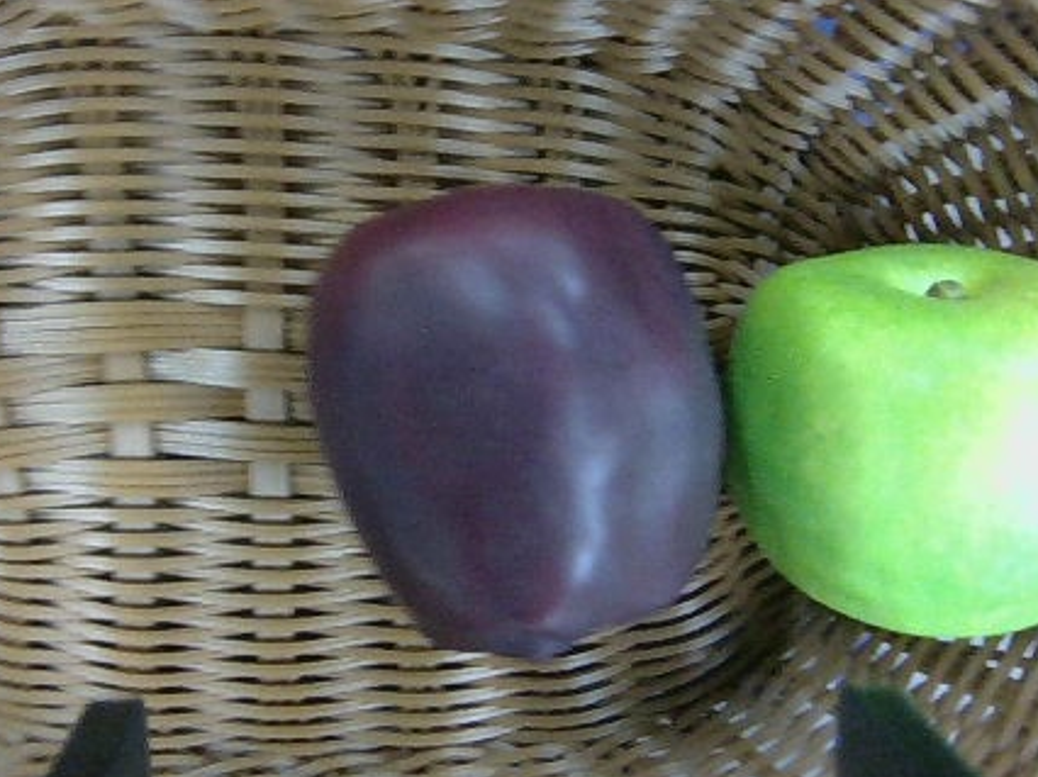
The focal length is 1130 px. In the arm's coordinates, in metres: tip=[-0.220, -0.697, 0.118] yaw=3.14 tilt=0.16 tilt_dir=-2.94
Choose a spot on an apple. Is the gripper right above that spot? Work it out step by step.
Apple: pixel (946, 405)
Spot straight below the gripper: (437, 623)
Gap right in the image ~ 0.092 m
Gap up in the image ~ 0.035 m
Image right, in the arm's axes = (cos(yaw), sin(yaw)) = (cos(3.14), sin(3.14)) = (-1.000, 0.002)
Image up, in the arm's axes = (-sin(yaw), cos(yaw)) = (-0.002, -1.000)
Move = gap right * image right + gap up * image up = 0.092 * (-1.000, 0.002) + 0.035 * (-0.002, -1.000) = (-0.092, -0.035) m
Goal = tip + move = (-0.220, -0.697) + (-0.092, -0.035) = (-0.312, -0.732) m
Distance to move = sqrt((-0.092)**2 + (-0.035)**2) = 0.098 m
Lined up (within 0.02 m)? 0.098 >= 0.02, so no
